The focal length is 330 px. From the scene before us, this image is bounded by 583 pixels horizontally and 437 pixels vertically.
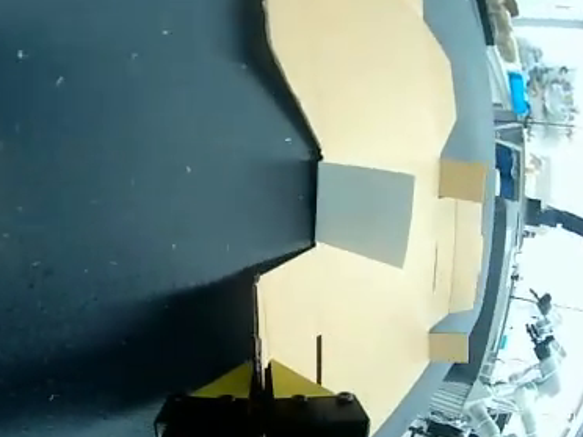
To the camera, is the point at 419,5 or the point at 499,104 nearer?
the point at 419,5

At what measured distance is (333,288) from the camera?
0.16 m

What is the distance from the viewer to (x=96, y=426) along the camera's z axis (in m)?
0.07

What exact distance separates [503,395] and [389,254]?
2140mm

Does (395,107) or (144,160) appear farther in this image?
(395,107)

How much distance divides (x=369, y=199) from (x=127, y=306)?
9.4 cm

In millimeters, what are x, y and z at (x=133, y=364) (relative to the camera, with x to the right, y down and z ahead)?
(-49, 45, 87)

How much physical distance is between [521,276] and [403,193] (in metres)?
4.79

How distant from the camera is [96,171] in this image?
77 millimetres

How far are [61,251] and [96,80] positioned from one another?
48 millimetres

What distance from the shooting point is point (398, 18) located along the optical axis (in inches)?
8.52

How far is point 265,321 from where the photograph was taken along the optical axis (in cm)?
12.3

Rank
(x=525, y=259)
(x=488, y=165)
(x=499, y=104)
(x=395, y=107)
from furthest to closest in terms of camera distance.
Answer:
1. (x=525, y=259)
2. (x=499, y=104)
3. (x=488, y=165)
4. (x=395, y=107)

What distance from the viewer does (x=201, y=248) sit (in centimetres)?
10.5

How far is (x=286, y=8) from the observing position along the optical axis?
0.404 feet

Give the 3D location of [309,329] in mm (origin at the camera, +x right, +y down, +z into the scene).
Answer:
(9, 52, 147)

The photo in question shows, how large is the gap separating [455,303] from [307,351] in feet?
0.90

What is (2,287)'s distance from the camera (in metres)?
0.06

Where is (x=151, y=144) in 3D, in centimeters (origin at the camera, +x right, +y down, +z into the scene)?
(-4.1, -2.2, 8.9)

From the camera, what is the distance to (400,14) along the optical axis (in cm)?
21.8

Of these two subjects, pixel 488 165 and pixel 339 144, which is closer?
pixel 339 144

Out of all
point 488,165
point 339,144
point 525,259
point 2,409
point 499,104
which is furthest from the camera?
point 525,259

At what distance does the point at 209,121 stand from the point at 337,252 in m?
0.09
